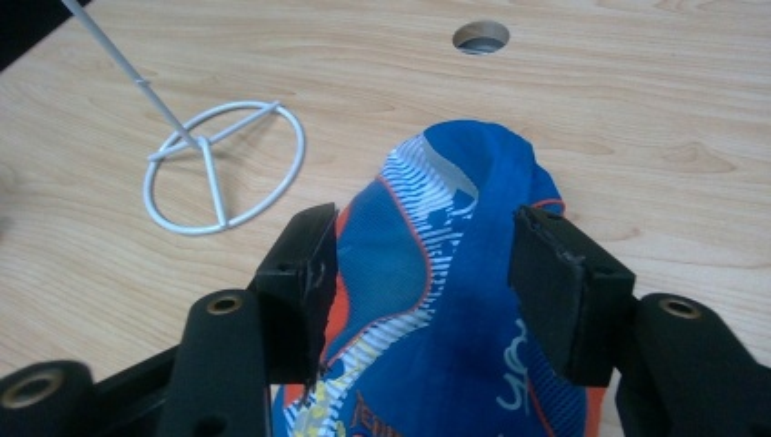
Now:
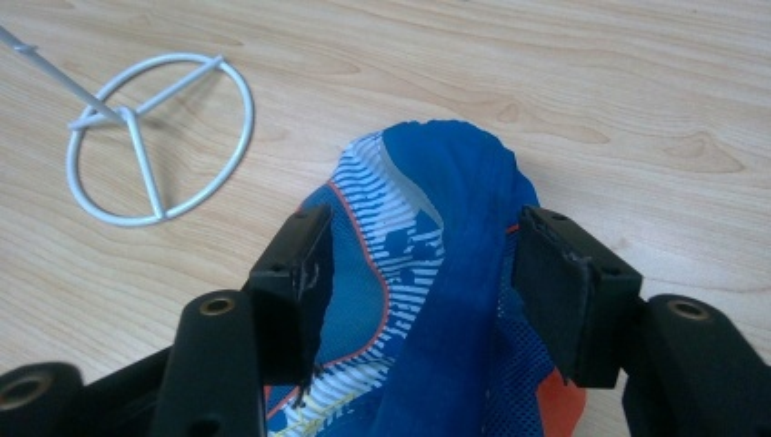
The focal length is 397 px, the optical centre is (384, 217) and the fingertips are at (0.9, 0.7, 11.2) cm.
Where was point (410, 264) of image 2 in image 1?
[448, 237]
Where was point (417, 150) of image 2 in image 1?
[456, 140]
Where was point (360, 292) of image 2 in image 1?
[405, 265]
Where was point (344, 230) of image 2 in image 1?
[391, 213]
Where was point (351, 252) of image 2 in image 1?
[398, 229]
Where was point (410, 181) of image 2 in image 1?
[450, 163]
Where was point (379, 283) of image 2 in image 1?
[422, 256]
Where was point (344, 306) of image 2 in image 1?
[391, 279]
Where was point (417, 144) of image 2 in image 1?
[456, 136]
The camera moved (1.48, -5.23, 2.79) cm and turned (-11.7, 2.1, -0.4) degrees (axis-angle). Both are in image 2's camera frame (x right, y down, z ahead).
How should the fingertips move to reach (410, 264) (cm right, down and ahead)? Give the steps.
In image 1: (448, 237)
Lens distortion: small
With the camera's turn undone = (448, 237) rotated by (11.7, -2.1, 0.4) degrees = (434, 156)
Shift in y = 156 − 264 = -108 px
Pixels from centre = 156 − 217 = -61 px
Depth = (focal length × move down − pixels from centre × move ahead) ÷ shift = (397 × (-5.23) − (-61) × 2.79) ÷ (-108) = (-2076.31 − (-170.19)) ÷ (-108) = -1906.12 ÷ (-108) = 17.6 cm
Right of the camera = (x − centre x) × depth ÷ focal length = (410 − 384) × 17.6 ÷ 397 = 1.2 cm
Down from the camera = (y − centre y) × depth ÷ focal length = (264 − 217) × 17.6 ÷ 397 = 2.1 cm
From the fingertips = (right, down, depth) − fingertips = (1.2, 2.1, 17.6) − (0.9, 0.7, 11.2) = (0.3, 1.4, 6.4) cm
Is that point where the fingertips would close? no
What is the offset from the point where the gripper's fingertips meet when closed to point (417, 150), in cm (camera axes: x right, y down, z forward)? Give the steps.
In image 1: (456, 140)
Lens distortion: small
With the camera's turn undone = (456, 140) rotated by (11.7, -2.1, 0.4) degrees = (446, 52)
Shift in y = 52 − 150 = -98 px
Pixels from centre = 52 − 217 = -165 px
Depth = (focal length × move down − pixels from centre × move ahead) ÷ shift = (397 × (-5.23) − (-165) × 2.79) ÷ (-98) = (-2076.31 − (-460.35)) ÷ (-98) = -1615.96 ÷ (-98) = 16.5 cm
Right of the camera = (x − centre x) × depth ÷ focal length = (417 − 384) × 16.5 ÷ 397 = 1.4 cm
Down from the camera = (y − centre y) × depth ÷ focal length = (150 − 217) × 16.5 ÷ 397 = -2.8 cm
From the fingertips = (right, down, depth) − fingertips = (1.4, -2.8, 16.5) − (0.9, 0.7, 11.2) = (0.5, -3.5, 5.3) cm
Is that point where the fingertips would close? no
